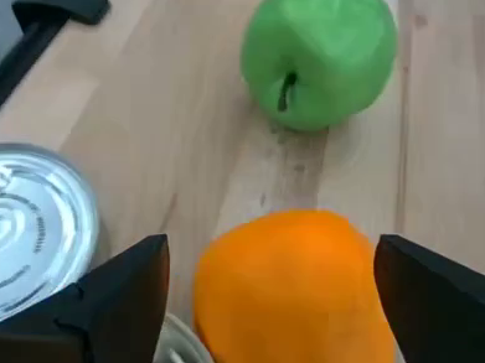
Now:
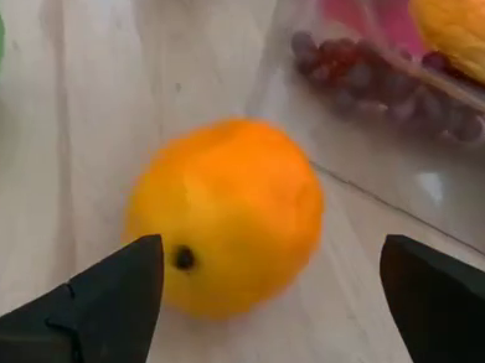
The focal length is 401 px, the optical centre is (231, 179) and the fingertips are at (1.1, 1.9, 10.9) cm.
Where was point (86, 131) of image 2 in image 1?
[421, 163]
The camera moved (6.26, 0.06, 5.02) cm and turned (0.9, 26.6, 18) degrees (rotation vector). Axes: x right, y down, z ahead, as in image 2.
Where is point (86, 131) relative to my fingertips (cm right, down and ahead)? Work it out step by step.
In image 1: (421, 163)
Lens distortion: small
Without the rotation = (421, 163) rotated by (-0.9, -26.6, -18) degrees = (213, 146)
Parallax in x = 213 - 86 = 127 px
Pixels from centre = 213 - 231 = -18 px
Depth = (focal length * move right - pixels from centre * move ahead) / parallax = (401 * 6.26 - (-18) * 5.02) / 127 = (2510.26 - (-90.36)) / 127 = 2600.62 / 127 = 20.5 cm
Right of the camera = (x - centre x) * depth / focal length = (86 - 231) * 20.5 / 401 = -7.4 cm
Down from the camera = (y - centre y) * depth / focal length = (131 - 179) * 20.5 / 401 = -2.5 cm
From the fingertips = (right, down, depth) - fingertips = (-7.4, -2.5, 20.5) - (1.1, 1.9, 10.9) = (-8.5, -4.4, 9.6) cm
Would the fingertips close on that exact spot? no
